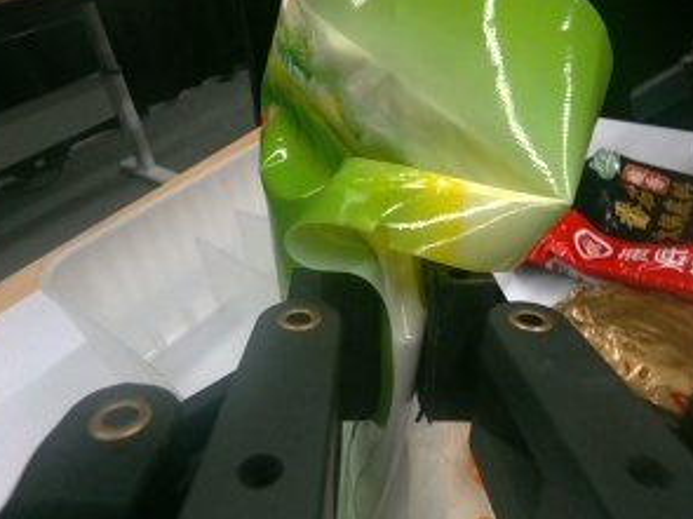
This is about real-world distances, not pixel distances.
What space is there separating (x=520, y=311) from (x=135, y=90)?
7.378ft

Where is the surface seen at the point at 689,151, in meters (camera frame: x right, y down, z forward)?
(0.320, -0.101, 0.467)

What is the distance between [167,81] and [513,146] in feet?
7.64

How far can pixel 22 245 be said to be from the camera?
1650mm

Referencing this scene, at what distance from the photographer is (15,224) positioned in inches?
69.10

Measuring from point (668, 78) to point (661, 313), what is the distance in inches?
7.50

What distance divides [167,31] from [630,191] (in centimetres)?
213.6

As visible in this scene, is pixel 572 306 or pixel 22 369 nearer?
pixel 572 306

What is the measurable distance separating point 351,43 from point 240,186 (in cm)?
25.8

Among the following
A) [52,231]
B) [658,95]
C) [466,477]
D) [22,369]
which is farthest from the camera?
[52,231]

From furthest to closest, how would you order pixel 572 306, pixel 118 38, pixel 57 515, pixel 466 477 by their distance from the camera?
1. pixel 118 38
2. pixel 572 306
3. pixel 466 477
4. pixel 57 515

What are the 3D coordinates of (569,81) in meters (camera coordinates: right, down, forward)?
(0.040, -0.032, 0.089)

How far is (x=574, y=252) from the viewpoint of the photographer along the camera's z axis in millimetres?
328

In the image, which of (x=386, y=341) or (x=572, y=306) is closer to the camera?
(x=386, y=341)

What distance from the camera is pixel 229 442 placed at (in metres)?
0.06

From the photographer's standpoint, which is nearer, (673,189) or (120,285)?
(120,285)

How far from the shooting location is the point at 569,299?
11.81 inches

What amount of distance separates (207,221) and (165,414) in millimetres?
281

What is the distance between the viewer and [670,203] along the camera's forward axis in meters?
0.37

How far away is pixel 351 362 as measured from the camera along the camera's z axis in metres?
0.09

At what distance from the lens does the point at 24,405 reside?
0.31m

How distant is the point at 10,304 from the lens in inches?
16.31

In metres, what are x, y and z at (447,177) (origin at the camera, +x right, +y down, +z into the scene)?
(0.018, -0.015, 0.091)
